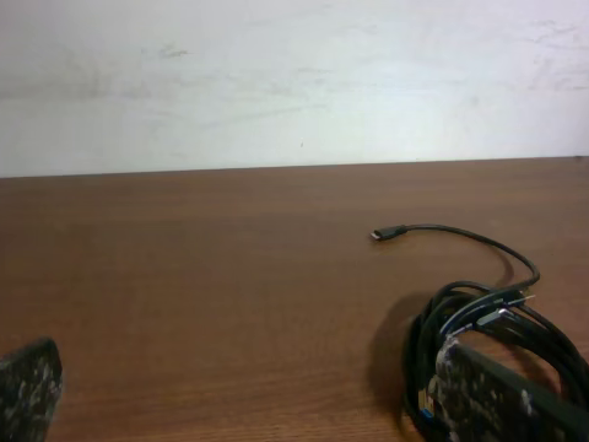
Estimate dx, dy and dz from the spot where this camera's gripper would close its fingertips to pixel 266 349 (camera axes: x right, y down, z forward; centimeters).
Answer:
(-1.3, 6.8, 22.2)

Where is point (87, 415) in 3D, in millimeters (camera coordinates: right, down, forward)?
(-140, 132, 256)

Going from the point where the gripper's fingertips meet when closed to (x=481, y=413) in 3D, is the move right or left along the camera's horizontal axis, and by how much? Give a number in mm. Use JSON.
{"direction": "right", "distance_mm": 47}

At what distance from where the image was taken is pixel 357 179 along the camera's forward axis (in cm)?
60.5

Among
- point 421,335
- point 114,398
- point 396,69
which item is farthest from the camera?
point 396,69

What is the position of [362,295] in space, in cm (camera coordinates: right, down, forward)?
(6.3, 7.0, 38.1)

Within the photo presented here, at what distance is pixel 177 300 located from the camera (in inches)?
14.11

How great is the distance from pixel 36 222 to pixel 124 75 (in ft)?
0.749

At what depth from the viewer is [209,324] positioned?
1.100 ft

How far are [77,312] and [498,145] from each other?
26.19 inches

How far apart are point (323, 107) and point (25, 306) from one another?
1.507ft

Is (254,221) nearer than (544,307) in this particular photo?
No

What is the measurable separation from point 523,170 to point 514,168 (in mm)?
12

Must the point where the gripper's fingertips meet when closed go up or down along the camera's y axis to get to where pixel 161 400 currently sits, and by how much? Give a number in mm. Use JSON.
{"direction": "down", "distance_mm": 92}

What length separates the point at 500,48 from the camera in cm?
60.3

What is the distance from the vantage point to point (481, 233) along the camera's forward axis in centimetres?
48.7

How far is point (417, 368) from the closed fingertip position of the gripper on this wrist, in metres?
0.224

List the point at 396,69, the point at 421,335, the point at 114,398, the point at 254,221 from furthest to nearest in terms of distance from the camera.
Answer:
the point at 396,69 → the point at 254,221 → the point at 421,335 → the point at 114,398

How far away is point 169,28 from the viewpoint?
51.0 centimetres

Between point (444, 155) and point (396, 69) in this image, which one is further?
point (444, 155)

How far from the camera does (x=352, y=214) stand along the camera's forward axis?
0.515m

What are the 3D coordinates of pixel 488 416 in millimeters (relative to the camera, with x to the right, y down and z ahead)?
(39, 39, 83)

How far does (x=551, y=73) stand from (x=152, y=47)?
59.2 centimetres

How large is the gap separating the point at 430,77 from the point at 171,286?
0.480 meters

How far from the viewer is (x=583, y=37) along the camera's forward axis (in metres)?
0.617

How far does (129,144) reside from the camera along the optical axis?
0.575 metres

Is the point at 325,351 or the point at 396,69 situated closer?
the point at 325,351
